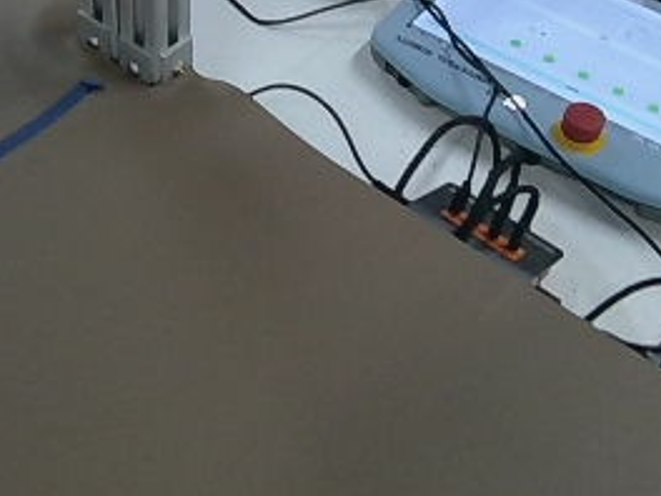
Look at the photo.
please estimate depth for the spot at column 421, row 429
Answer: 55.3 centimeters
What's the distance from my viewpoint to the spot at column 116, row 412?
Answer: 54.3 centimeters
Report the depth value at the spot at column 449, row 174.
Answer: 80.4 centimeters
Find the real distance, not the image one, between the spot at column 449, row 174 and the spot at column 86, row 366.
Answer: 33.6 centimeters
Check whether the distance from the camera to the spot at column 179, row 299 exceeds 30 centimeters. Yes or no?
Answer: Yes
